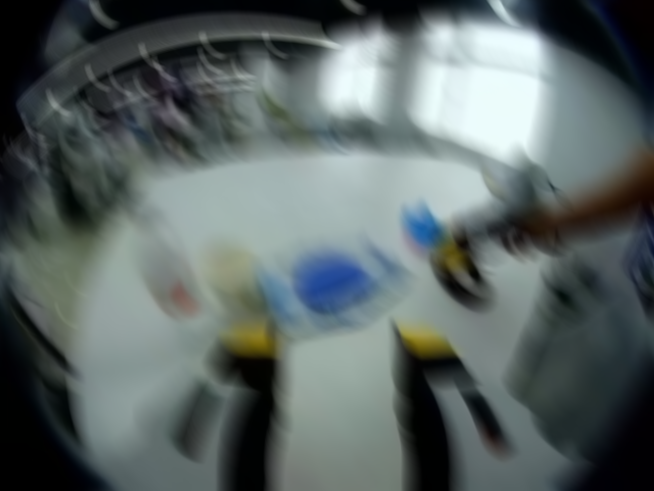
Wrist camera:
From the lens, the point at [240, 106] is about 442.8 cm away.
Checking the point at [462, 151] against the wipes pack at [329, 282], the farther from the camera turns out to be the point at [462, 151].
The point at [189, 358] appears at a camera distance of 18.3 cm.
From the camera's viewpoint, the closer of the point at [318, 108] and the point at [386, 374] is the point at [386, 374].
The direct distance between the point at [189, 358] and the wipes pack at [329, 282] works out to 21.6 cm.
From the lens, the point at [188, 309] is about 17.5 cm away.
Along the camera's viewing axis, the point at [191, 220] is 41.7 cm out.
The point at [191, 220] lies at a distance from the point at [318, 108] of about 461.5 cm.
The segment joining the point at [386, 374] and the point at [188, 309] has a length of 22.4 cm.
